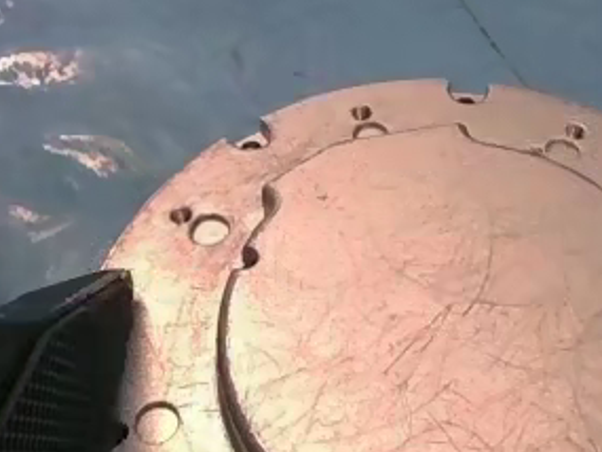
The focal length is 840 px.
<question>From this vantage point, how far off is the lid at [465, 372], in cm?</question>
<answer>8.9 cm</answer>
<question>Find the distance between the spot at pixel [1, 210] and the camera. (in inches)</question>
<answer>6.3 in</answer>
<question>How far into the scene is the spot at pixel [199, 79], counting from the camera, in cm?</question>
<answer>18.0 cm</answer>
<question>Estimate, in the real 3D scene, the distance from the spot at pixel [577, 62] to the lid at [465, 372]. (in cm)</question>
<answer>11.4 cm</answer>
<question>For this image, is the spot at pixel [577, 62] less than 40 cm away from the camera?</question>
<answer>yes</answer>
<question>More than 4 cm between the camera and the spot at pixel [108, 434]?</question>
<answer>yes</answer>
